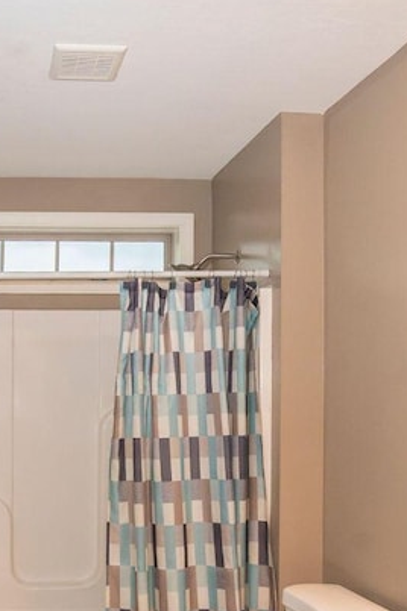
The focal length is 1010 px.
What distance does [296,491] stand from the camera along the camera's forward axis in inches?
135

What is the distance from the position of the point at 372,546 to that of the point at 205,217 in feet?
6.77

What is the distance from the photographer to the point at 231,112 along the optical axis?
142 inches

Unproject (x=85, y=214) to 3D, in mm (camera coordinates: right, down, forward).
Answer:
(-514, -388, 4540)

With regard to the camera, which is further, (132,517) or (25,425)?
(25,425)

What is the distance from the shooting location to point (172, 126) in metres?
3.78

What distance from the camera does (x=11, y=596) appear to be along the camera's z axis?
4336 millimetres

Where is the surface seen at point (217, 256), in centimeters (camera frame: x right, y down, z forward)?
(5, -17, 379)

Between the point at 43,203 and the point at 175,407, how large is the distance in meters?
1.38

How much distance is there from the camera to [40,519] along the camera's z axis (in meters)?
4.41

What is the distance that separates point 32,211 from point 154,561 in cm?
175

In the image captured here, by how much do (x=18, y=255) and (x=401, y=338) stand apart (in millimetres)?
2270

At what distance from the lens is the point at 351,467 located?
3.15 meters

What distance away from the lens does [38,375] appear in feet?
14.6

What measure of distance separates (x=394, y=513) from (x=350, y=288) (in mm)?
767

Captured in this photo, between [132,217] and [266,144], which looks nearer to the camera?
[266,144]

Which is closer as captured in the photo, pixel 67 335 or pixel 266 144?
pixel 266 144

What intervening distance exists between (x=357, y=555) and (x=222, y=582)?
2.00ft

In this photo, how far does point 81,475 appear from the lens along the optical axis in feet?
14.6

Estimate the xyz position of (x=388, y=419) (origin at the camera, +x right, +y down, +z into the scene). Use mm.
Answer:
(529, 327, 2880)

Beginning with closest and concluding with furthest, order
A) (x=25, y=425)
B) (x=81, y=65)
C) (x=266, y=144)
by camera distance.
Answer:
(x=81, y=65) → (x=266, y=144) → (x=25, y=425)

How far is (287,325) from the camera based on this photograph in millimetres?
3473

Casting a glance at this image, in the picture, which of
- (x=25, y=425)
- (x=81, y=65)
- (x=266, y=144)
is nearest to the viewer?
(x=81, y=65)
